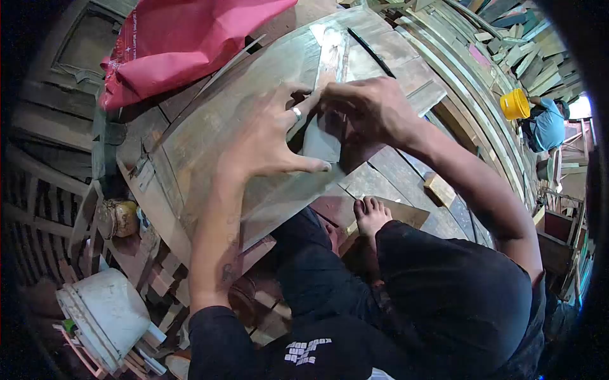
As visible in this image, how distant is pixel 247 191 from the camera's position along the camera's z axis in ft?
0.958

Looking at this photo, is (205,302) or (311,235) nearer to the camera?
(205,302)

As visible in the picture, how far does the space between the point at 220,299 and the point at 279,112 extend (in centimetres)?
29.9

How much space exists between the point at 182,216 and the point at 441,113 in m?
1.253

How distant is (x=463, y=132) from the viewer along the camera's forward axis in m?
0.799

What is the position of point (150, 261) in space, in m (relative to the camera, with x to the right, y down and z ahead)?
(-0.427, 0.191, 0.404)

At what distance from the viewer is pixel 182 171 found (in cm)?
29.9

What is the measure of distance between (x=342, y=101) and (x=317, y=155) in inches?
3.21

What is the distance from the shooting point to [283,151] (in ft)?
0.797

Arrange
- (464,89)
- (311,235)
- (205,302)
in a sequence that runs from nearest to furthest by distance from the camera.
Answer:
(205,302) → (311,235) → (464,89)

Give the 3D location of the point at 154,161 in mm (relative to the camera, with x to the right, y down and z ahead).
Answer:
(-298, -67, 307)

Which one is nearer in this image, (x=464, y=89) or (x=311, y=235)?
(x=311, y=235)

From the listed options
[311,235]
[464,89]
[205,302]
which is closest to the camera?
[205,302]

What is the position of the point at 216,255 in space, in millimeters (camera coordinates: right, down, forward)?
(-124, 89, 255)

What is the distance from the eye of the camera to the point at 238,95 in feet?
0.908

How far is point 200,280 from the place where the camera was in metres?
0.258

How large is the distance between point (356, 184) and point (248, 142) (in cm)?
83.3

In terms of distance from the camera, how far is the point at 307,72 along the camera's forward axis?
0.913 feet

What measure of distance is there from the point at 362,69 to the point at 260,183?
0.257 meters

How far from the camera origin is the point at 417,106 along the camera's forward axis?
0.923 feet

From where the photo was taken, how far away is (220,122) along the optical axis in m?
0.287

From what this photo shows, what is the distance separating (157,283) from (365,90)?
2.365 feet
